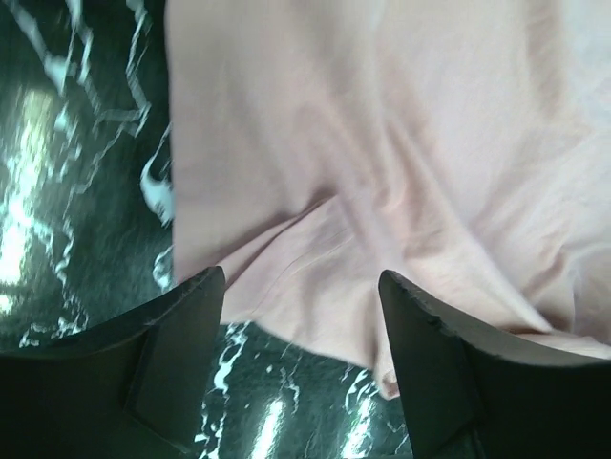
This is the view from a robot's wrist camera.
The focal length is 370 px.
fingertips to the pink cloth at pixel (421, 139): 14.1 centimetres
